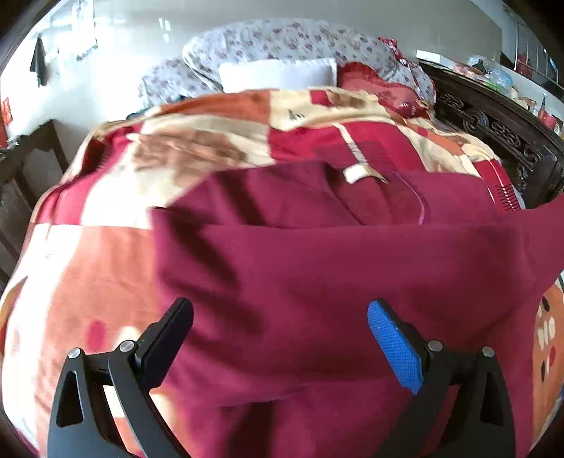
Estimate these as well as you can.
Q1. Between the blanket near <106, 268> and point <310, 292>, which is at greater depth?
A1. blanket near <106, 268>

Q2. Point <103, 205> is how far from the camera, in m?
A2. 0.197

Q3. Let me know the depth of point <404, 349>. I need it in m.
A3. 0.067

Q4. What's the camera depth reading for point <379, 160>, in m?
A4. 0.269

